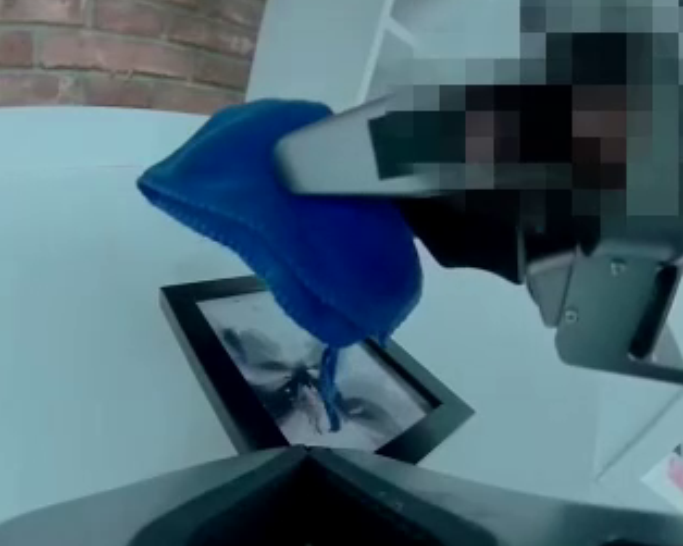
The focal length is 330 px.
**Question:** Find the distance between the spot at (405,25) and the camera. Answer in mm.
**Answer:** roughly 557 millimeters

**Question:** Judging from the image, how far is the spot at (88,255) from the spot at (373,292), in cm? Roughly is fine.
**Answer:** roughly 20 centimeters

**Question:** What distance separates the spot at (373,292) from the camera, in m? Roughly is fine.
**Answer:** roughly 0.14 meters

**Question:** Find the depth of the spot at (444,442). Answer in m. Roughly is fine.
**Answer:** roughly 0.16 meters

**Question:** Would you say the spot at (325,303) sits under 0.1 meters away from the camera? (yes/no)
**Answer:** no

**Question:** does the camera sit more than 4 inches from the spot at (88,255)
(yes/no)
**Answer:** yes

